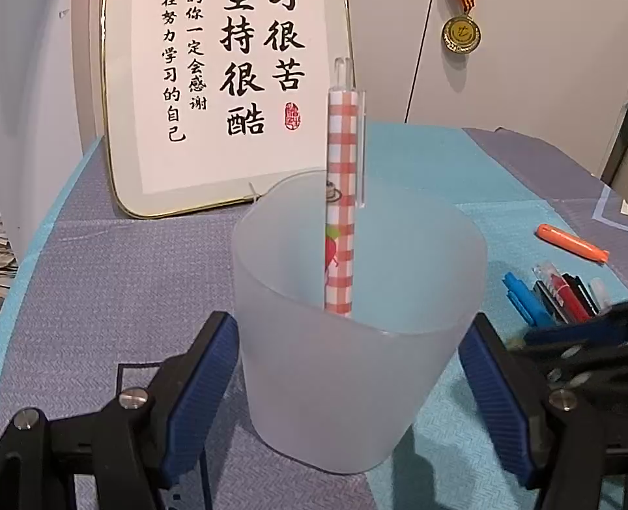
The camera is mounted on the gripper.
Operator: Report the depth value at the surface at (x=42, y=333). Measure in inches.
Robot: 6.6 inches
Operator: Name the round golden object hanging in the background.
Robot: A medal
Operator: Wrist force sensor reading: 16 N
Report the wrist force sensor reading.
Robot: 16 N
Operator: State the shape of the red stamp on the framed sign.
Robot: A rounded upright rectangle
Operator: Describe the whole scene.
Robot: A gripper with dark blue pads is positioned around a frosted cup holding a checked pen on a cloth-covered table. Behind it stands a framed sign with Chinese calligraphy, and a medal hangs against a pale surface. Several more pens lie on the right side of the table.
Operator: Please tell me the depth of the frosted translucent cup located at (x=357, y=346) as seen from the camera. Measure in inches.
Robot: 3.5 inches
